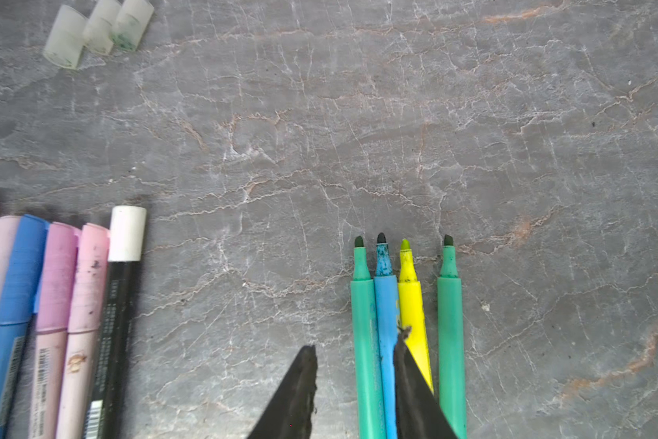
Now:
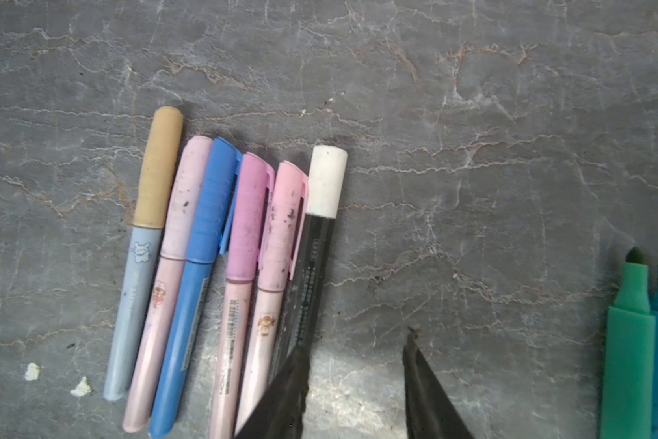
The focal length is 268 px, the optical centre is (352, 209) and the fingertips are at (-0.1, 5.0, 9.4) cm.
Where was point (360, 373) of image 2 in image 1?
[174, 382]
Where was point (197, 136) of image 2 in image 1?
[4, 216]
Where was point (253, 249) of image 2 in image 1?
[64, 300]
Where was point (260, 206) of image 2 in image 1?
[69, 263]
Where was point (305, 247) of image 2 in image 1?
[106, 289]
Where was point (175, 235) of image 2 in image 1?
out of view
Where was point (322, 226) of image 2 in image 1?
[124, 269]
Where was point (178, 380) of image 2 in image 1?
out of view
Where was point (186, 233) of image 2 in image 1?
out of view
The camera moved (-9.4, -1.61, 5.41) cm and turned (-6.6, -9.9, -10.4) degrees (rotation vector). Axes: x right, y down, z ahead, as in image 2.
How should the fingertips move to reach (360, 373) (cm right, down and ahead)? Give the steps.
In image 1: (174, 382)
Lens distortion: small
Without the rotation = (174, 382) rotated by (6.6, 9.9, 10.4) degrees = (221, 302)
Disparity in x = 221 - 360 = -139 px
Pixels from centre = 221 - 352 = -131 px
Depth = (focal length * move right - pixels from centre * move ahead) / disparity = (268 * (-9.4) - (-131) * 5.41) / (-139) = (-2519.2 - (-708.71)) / (-139) = -1810.49 / (-139) = 13.0 cm
Right of the camera: about 0.4 cm
Down from the camera: about 7.5 cm
Offset = (right, down, depth) - fingertips = (0.4, 7.5, 13.0) - (-0.1, 5.0, 9.4) = (0.5, 2.5, 3.6) cm
Would closing now pinch that exact spot? no
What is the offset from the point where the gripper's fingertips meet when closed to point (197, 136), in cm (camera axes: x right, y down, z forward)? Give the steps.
In image 1: (4, 216)
Lens distortion: small
Without the rotation = (4, 216) rotated by (6.6, 9.9, 10.4) degrees = (108, 137)
Disparity in x = 108 - 197 = -89 px
Pixels from centre = 108 - 352 = -244 px
Depth = (focal length * move right - pixels from centre * move ahead) / disparity = (268 * (-9.4) - (-244) * 5.41) / (-89) = (-2519.2 - (-1320.04)) / (-89) = -1199.16 / (-89) = 13.5 cm
Right of the camera: about -7.8 cm
Down from the camera: about -3.4 cm
Offset = (right, down, depth) - fingertips = (-7.8, -3.4, 13.5) - (-0.1, 5.0, 9.4) = (-7.7, -8.4, 4.1) cm
Would closing now pinch that exact spot? no
